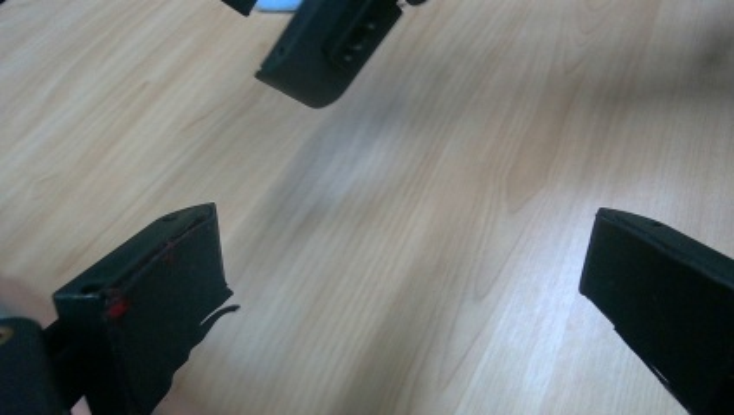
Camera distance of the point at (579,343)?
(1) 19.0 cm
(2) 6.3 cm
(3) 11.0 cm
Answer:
(1) 19.0 cm
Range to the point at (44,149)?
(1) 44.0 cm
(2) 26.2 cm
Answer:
(2) 26.2 cm
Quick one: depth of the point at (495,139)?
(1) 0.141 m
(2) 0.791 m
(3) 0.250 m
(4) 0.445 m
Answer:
(3) 0.250 m
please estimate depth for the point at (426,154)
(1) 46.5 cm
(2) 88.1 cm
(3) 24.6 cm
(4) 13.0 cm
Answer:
(3) 24.6 cm
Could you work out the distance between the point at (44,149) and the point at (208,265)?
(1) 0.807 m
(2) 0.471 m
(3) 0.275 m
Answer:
(3) 0.275 m
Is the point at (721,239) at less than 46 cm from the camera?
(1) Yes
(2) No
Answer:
(1) Yes
